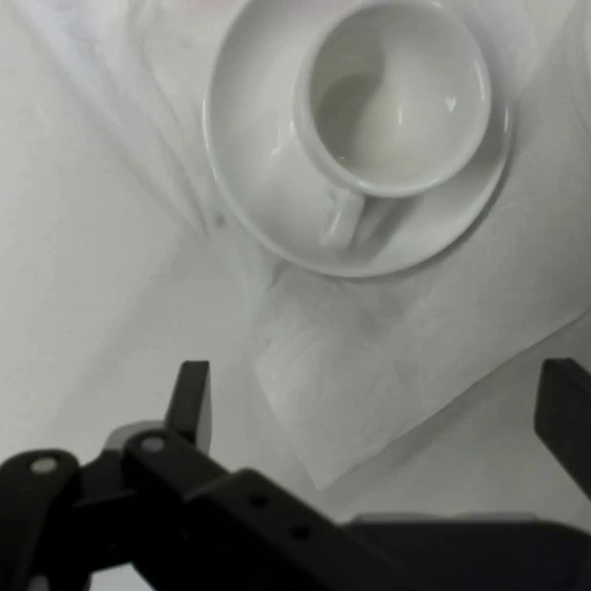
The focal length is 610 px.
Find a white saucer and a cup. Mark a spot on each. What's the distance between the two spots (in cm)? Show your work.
White saucer: at (415, 226), depth: about 23.9 cm
Cup: at (393, 86), depth: about 23.6 cm
Difference in the image plane: about 5.4 cm
Depth difference = 23.9 - 23.6 = 0.3 cm
Straight-line distance = sqrt(difference in the image plane^2 + depth difference^2) = sqrt(5.4^2 + 0.3^2) = 5.4 cm
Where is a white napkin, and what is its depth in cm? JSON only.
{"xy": [375, 347], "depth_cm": 25.1}
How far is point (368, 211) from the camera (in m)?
0.24
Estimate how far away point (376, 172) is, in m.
0.24
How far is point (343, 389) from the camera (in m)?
0.25
